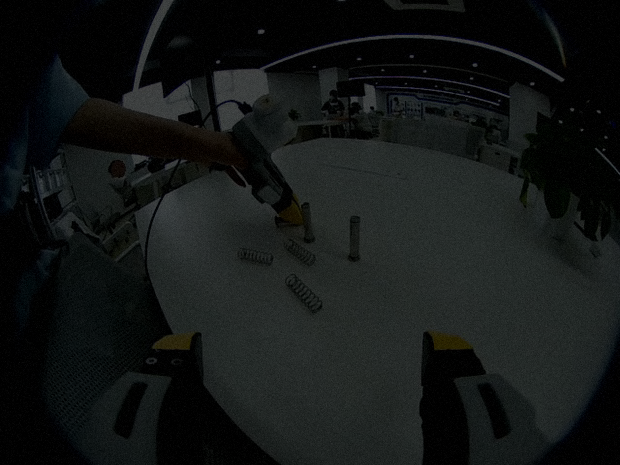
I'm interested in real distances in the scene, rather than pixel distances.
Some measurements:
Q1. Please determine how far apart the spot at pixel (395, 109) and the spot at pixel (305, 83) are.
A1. It's about 308.5 centimetres.

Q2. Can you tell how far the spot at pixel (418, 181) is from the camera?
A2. 47.2 centimetres or so.

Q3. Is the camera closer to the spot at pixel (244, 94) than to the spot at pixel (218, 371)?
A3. no

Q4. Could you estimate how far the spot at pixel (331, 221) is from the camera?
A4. 33.8 centimetres from the camera.

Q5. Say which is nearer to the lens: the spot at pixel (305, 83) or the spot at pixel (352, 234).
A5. The spot at pixel (352, 234) is nearer the lens.

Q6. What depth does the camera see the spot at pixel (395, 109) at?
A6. 545.4 centimetres, roughly.

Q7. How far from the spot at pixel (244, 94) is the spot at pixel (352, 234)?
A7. Estimated: 527.6 centimetres.

